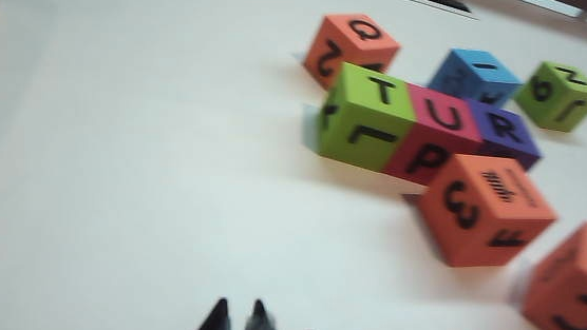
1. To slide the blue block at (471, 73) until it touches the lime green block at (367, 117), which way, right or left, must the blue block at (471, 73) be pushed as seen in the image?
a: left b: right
a
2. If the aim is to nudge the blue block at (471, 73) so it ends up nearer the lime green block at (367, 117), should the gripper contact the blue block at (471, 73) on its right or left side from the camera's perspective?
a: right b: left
a
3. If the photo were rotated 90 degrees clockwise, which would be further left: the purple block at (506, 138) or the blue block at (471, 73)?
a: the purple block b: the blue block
a
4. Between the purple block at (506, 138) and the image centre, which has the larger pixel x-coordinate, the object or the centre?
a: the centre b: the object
b
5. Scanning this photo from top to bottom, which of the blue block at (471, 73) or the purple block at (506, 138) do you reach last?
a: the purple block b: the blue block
a
